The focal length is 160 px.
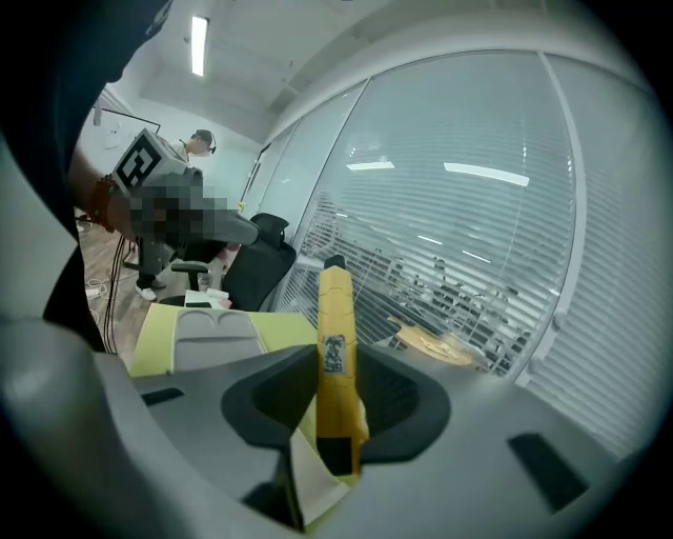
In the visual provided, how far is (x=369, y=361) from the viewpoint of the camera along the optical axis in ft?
0.286

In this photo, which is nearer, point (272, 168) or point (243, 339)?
point (243, 339)

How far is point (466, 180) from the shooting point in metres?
0.337

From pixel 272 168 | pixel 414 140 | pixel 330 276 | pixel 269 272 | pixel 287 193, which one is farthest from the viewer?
pixel 272 168

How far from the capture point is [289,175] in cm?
117.1

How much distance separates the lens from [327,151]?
32.84 inches

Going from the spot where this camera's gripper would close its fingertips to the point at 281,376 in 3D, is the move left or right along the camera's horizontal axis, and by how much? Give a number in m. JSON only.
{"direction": "left", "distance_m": 0.020}

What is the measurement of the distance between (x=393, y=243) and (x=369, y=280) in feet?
0.492

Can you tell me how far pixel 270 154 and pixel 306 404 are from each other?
9.043ft

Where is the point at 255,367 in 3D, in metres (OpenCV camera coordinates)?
(-0.039, 0.048, 0.062)

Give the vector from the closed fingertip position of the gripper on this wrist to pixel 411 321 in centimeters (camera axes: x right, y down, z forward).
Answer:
(21.8, 10.4, 30.6)

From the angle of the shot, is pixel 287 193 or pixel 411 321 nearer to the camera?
pixel 411 321

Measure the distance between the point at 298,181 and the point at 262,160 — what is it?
6.658 ft

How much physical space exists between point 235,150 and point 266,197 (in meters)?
2.227

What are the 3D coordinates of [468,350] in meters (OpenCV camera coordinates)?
(0.314, 0.200, 0.288)

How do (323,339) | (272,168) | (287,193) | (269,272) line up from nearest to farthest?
1. (323,339)
2. (269,272)
3. (287,193)
4. (272,168)

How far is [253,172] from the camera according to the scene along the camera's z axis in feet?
9.018

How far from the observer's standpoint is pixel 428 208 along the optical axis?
416 mm

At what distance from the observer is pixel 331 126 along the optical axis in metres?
0.875

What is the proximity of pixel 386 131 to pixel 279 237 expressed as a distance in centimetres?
75.0

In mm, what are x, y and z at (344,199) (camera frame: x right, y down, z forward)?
(32, -302, 681)

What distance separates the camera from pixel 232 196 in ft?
9.121

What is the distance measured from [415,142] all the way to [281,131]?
238.2 centimetres

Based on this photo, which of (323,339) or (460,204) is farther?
(460,204)

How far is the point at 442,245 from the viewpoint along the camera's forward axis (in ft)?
1.244

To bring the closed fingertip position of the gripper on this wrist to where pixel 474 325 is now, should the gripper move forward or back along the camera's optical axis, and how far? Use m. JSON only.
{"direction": "forward", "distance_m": 0.184}

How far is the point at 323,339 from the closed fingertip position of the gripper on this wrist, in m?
0.004
